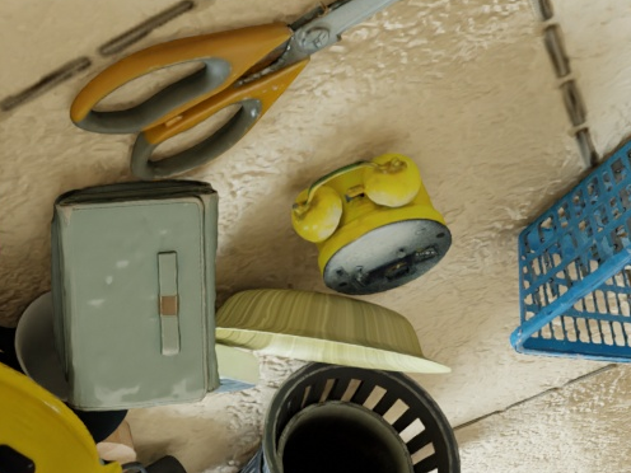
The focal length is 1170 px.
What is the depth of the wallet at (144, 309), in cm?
68.3
